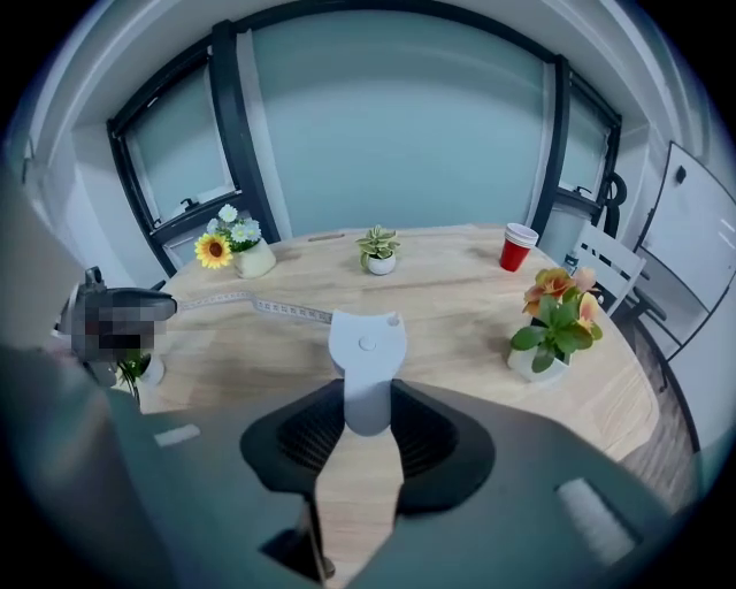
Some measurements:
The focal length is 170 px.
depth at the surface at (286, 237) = 0.899 meters.
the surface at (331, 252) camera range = 0.459 meters.
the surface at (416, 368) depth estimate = 0.212 meters.
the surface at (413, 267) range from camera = 0.379 meters.
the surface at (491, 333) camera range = 0.237 meters.
